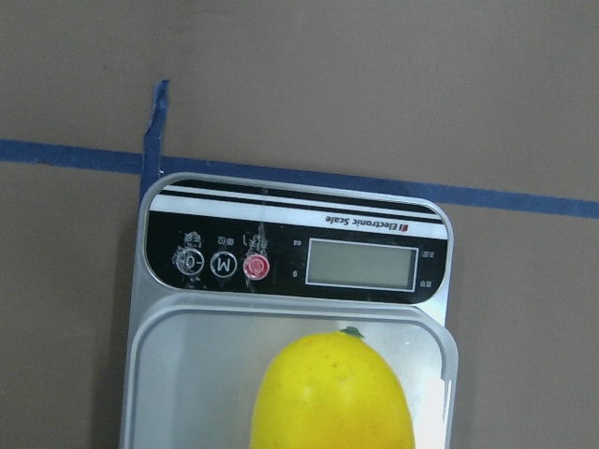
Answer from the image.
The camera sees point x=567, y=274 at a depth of 28.0 centimeters.
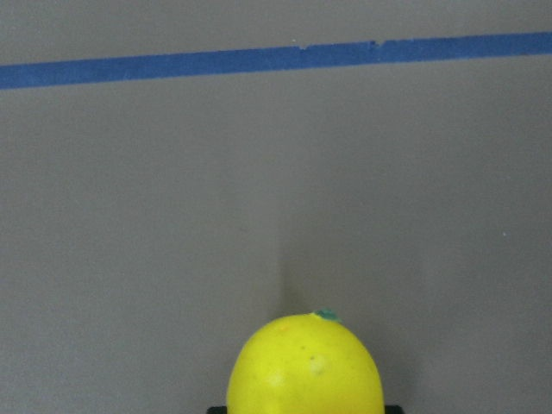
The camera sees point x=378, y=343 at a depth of 18.7 centimeters.
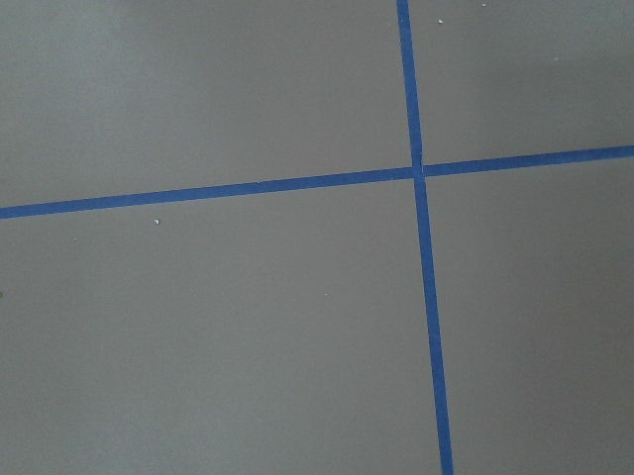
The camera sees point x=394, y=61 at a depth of 40.3 centimeters.
